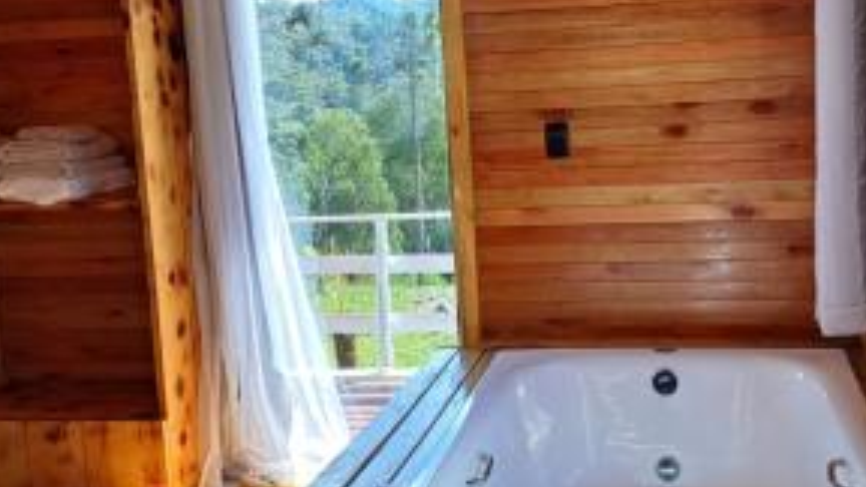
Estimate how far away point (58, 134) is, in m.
3.06
